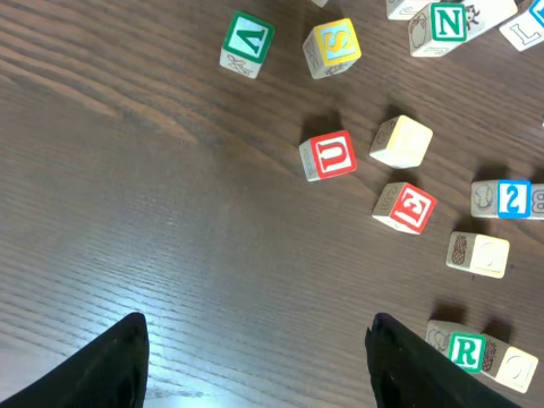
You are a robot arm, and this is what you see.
<question>What's the along-axis gap between the gripper tips and the yellow-faced cube seen at 332,50 in inches?</question>
<answer>8.5 inches.</answer>
<question>Fingertips: closer than 8 inches to the pale block seen at 438,24?</question>
<answer>No.</answer>
<question>Tell me the up/down offset of the yellow-faced cube seen at 332,50 relative to the end effector's line of sight in the wrist image. Measure in inches.</question>
<answer>2.2 inches up.</answer>
<question>What's the sideways correction so the jaws line up with the yellow-faced cube seen at 332,50 in inches?</question>
<answer>2.2 inches to the right.</answer>
